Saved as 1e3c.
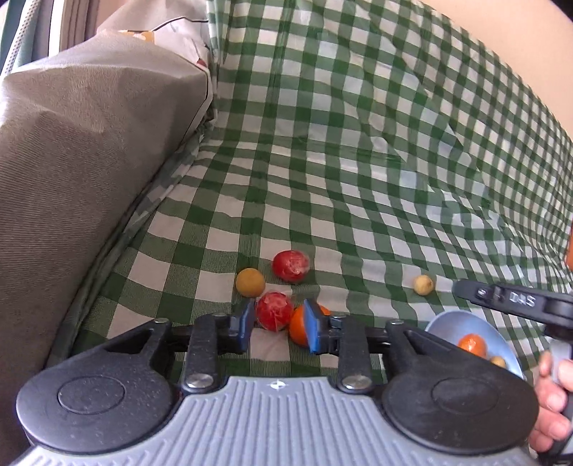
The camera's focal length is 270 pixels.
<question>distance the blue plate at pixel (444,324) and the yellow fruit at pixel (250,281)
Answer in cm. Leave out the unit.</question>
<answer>21.8</answer>
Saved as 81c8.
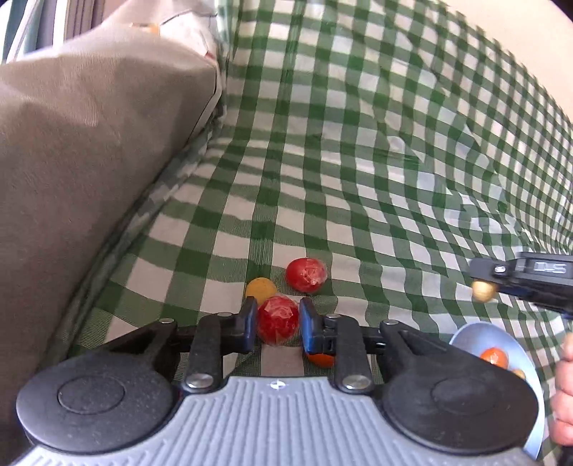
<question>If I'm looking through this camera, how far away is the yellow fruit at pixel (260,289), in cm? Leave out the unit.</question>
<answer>20.4</answer>
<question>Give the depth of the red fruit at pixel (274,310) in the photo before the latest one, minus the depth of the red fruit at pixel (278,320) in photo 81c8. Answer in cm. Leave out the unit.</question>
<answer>6.0</answer>
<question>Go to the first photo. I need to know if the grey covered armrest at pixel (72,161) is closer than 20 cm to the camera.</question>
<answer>Yes</answer>
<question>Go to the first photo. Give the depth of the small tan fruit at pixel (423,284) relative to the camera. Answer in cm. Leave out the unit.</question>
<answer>29.7</answer>
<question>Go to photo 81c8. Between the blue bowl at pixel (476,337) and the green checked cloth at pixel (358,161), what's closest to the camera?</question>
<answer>blue bowl</answer>
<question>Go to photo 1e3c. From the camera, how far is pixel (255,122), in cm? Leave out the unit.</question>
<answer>45.8</answer>
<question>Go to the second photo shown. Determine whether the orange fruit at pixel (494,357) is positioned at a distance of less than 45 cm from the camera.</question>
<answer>Yes</answer>
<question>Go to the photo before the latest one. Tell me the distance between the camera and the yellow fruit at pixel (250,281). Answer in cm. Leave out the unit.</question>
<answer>22.7</answer>
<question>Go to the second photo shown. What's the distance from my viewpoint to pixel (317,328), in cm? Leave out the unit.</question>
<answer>10.6</answer>
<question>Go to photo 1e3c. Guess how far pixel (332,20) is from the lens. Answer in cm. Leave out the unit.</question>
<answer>38.1</answer>
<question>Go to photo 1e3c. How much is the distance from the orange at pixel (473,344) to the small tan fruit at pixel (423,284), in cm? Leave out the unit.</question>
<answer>10.4</answer>
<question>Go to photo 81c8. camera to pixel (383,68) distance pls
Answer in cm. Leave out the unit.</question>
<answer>39.9</answer>
